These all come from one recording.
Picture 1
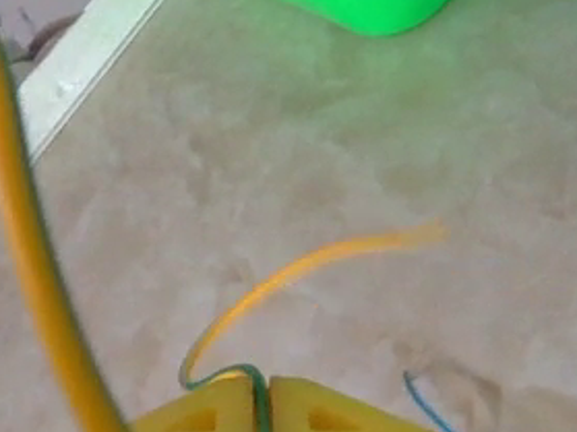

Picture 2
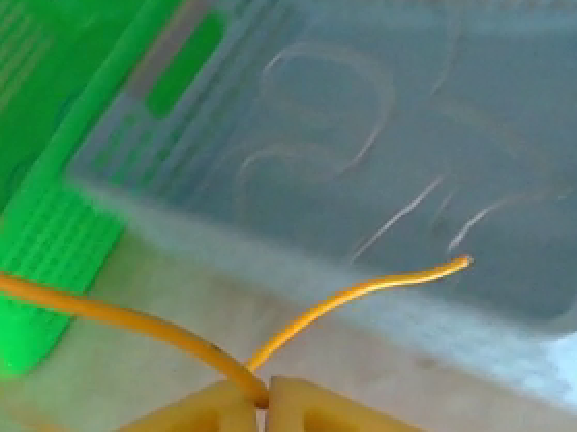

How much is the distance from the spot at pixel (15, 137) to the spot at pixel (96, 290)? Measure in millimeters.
206 millimeters
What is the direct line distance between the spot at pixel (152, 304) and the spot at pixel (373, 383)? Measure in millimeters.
149 millimeters
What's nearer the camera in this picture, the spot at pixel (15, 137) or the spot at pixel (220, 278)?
The spot at pixel (220, 278)
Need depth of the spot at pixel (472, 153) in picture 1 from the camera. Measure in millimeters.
338 millimeters
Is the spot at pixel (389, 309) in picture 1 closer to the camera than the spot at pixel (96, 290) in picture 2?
Yes
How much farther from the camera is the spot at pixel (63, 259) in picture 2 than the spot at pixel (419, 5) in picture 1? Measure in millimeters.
88 millimeters
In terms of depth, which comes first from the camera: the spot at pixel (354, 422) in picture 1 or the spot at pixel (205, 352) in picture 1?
The spot at pixel (354, 422) in picture 1
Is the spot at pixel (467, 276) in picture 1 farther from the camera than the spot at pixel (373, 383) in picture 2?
No
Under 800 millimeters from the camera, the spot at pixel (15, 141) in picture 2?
Yes
